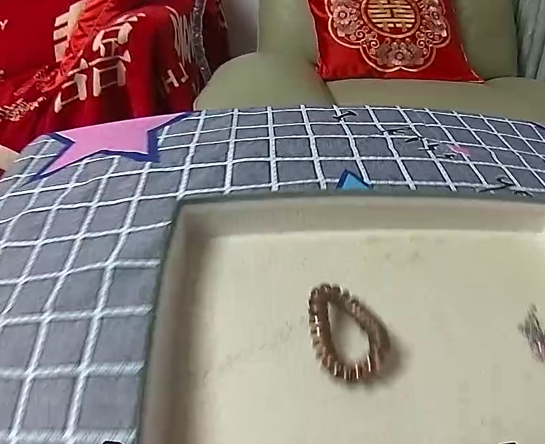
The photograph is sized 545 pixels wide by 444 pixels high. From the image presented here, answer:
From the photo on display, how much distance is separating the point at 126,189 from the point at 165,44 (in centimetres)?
57.1

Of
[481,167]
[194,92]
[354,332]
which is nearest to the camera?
[354,332]

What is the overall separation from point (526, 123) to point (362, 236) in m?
0.383

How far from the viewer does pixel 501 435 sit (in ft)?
0.549

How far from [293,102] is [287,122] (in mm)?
253

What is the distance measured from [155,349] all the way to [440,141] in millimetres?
368

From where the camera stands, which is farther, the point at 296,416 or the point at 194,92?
the point at 194,92

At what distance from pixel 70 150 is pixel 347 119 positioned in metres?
0.317

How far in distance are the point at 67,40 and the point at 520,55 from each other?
1.460 metres

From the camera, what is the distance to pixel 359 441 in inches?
6.78

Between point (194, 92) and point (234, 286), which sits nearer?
point (234, 286)

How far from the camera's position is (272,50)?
1.101 metres

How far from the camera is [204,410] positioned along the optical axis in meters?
0.190

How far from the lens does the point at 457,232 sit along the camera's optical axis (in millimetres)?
297

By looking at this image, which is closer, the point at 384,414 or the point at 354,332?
the point at 384,414

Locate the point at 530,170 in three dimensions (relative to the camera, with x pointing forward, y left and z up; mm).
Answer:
(393, -272, 70)

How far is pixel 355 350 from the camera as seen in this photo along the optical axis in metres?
0.214

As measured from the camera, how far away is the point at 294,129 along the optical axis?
442 millimetres

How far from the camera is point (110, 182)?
1.227ft

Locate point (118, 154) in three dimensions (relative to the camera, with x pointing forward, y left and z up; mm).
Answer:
(419, 160, 76)

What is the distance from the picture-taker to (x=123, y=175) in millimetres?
382

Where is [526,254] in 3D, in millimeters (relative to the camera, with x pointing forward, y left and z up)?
(280, -193, -16)

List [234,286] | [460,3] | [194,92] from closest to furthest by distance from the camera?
[234,286] → [194,92] → [460,3]
